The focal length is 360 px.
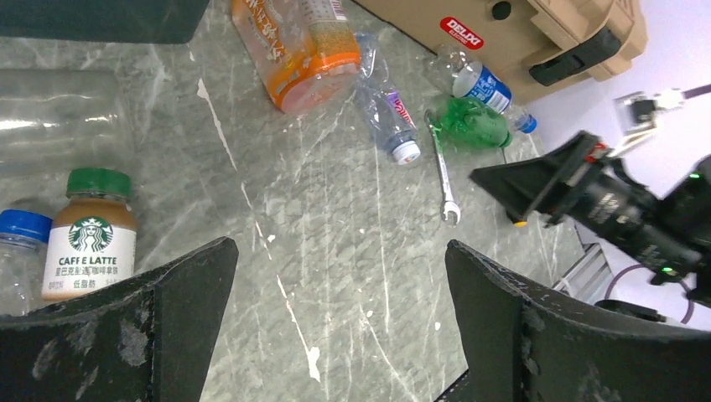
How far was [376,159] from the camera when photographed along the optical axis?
46.7cm

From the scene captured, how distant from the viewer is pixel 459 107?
19.85 inches

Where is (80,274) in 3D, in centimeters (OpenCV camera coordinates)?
(-18.1, 4.7, 23.6)

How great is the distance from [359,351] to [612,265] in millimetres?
645

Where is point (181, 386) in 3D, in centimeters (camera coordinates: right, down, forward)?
(-5.0, 5.3, 10.3)

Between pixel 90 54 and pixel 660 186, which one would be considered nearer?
pixel 90 54

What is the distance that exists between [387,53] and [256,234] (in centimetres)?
33.1

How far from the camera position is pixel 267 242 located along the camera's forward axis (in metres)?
0.364

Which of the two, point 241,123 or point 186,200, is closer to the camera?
point 186,200

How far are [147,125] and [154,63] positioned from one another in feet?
0.213

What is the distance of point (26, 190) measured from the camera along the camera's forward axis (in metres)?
0.270

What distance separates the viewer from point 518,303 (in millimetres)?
84

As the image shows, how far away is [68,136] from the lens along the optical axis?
24.6 centimetres

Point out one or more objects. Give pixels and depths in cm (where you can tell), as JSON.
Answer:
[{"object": "latte bottle", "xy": [90, 239], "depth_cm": 24.3}, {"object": "empty clear bottle", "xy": [59, 109]}]

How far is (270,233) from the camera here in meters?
0.368

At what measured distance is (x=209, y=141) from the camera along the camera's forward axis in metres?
0.355

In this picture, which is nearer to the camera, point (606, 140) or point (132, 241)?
point (132, 241)

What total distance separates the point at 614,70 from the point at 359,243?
44.2 cm
